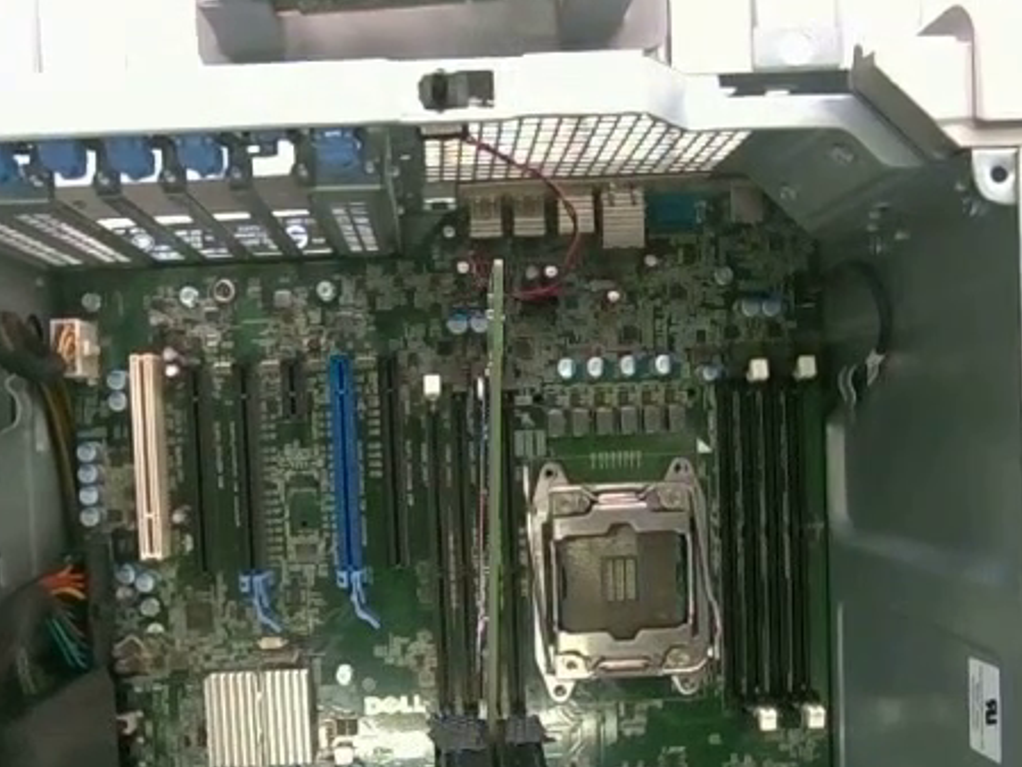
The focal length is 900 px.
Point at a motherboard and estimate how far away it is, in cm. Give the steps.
Location: (456, 476)
Opposite edges: (88, 542), (825, 513)
Apparent span = sqrt((825 - 88)^2 + (542 - 513)^2) = 738 px
Real span: about 31.6 cm
Depth = focal length * real span / apparent span = 900 * 31.6 / 738 = 38.5 cm
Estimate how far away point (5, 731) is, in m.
0.28
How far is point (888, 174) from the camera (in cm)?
26.3
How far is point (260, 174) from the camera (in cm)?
27.4
